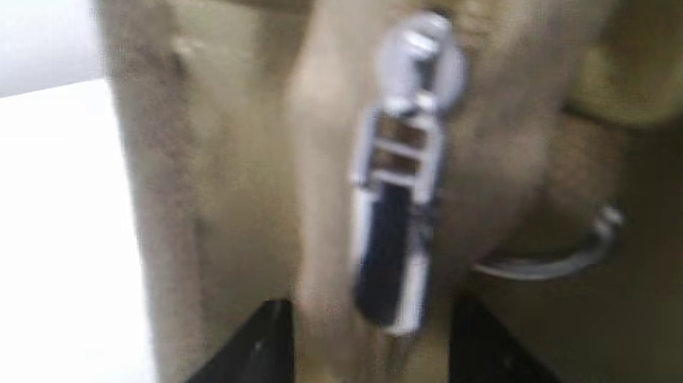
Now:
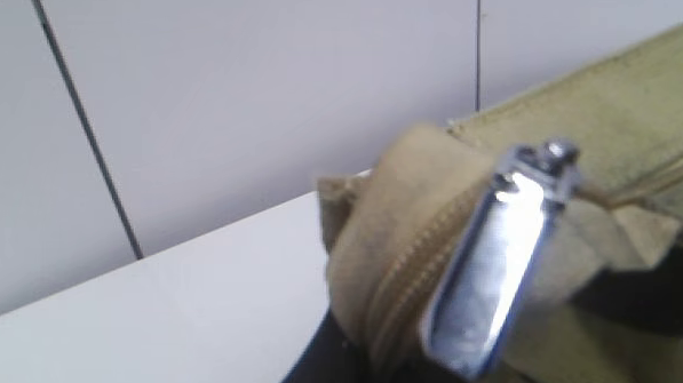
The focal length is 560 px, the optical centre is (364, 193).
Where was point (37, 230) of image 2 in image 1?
out of view
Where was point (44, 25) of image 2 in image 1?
out of view
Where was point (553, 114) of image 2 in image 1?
out of view
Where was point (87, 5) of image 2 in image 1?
out of view
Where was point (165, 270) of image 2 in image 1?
out of view
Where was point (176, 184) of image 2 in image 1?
out of view
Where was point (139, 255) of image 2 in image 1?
out of view
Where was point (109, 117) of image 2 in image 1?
out of view
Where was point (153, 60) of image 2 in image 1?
out of view
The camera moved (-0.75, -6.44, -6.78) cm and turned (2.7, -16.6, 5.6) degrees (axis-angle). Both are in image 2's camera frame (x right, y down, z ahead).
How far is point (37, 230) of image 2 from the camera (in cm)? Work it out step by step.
In image 1: out of view, so can't triangulate
Depth by eye ≈ 43.9 cm
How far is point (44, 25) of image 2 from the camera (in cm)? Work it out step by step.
In image 1: out of view, so can't triangulate
Depth by eye ≈ 38.2 cm
